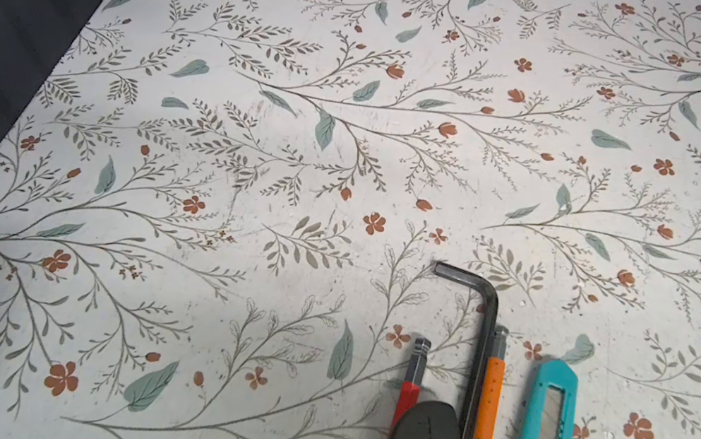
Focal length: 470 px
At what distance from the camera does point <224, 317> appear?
Its depth is about 0.297 meters.
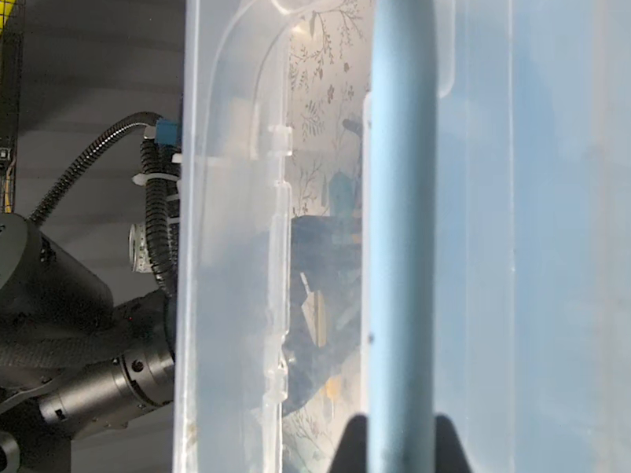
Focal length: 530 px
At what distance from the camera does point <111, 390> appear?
Its depth is about 0.298 meters.
